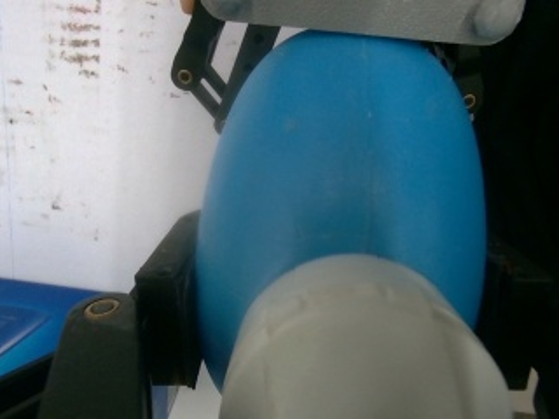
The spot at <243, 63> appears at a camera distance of 5in.
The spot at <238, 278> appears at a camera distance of 3in.
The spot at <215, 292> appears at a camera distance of 3in.
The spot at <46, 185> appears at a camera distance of 13in.
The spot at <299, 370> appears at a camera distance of 2in.
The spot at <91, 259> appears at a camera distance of 13in.
